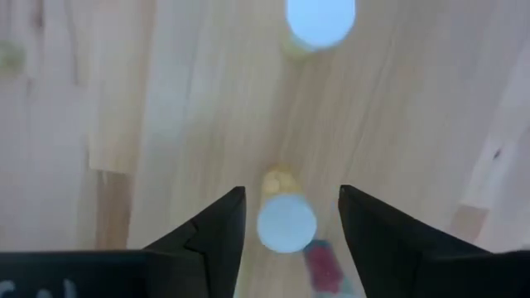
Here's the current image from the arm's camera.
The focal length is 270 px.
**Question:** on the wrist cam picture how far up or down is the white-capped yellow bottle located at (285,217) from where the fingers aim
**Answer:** down: 1.1 cm

